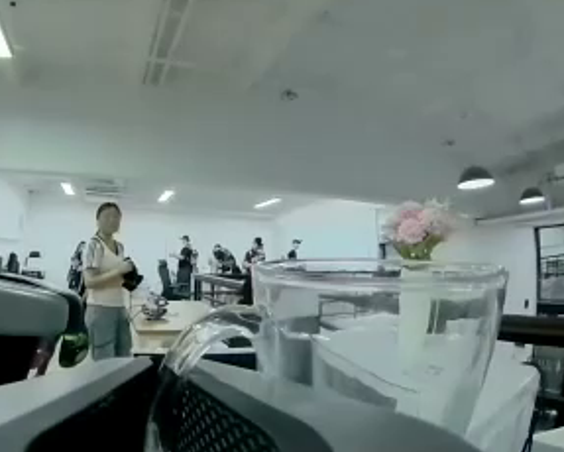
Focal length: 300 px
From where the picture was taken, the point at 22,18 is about 166.4 cm away.
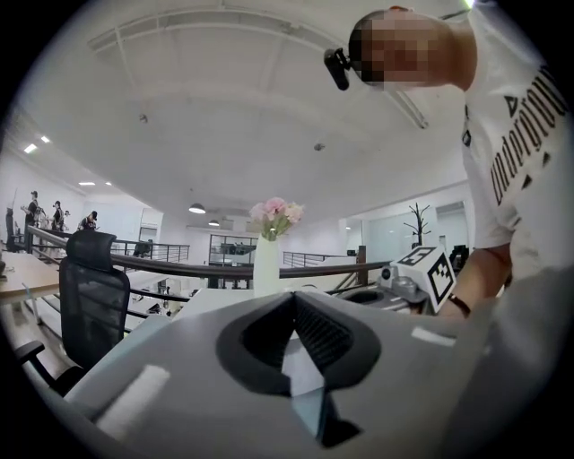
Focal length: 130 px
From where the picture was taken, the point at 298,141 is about 284.0 cm away.
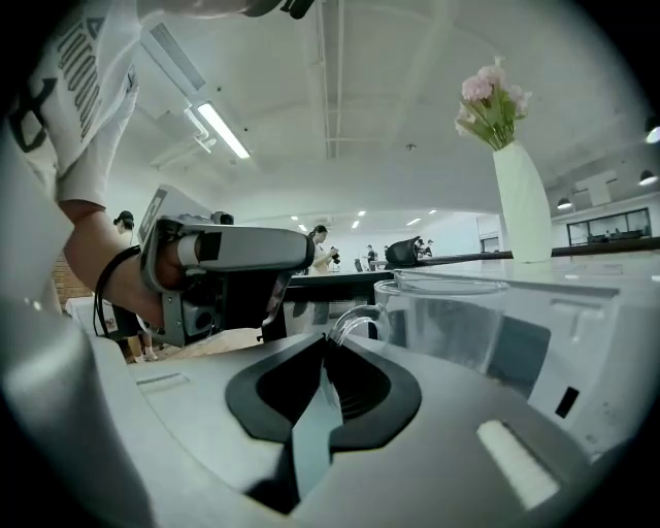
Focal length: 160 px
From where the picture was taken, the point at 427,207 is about 322.1 cm away.
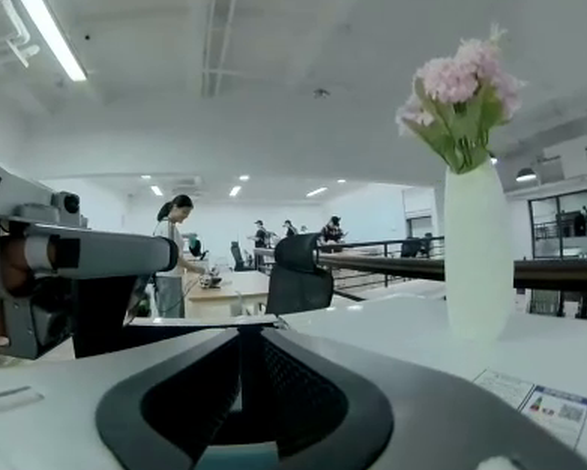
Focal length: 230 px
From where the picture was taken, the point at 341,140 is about 384.5 cm away.
